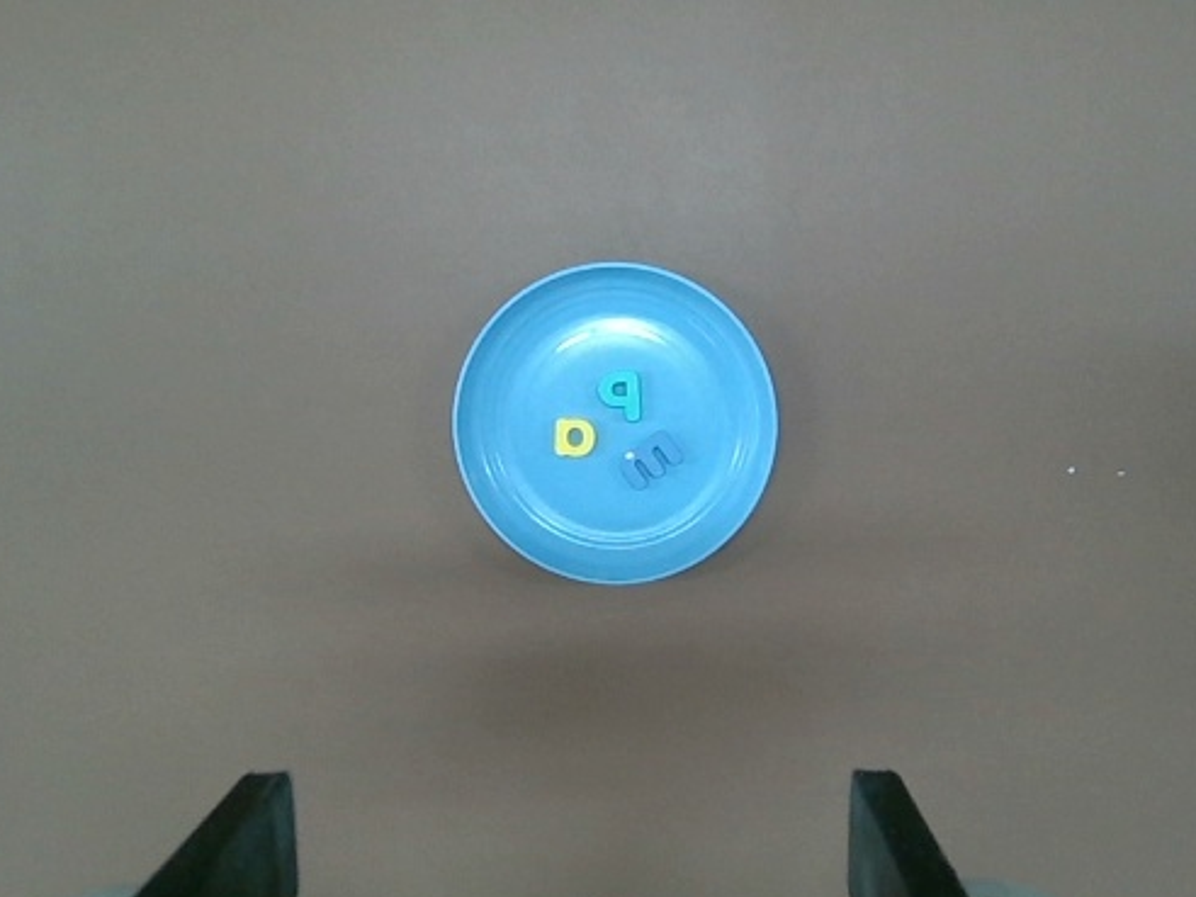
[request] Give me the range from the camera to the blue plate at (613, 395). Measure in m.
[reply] About 0.593m from the camera.
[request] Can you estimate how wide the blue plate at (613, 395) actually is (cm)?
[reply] Somewhere near 19.7cm.
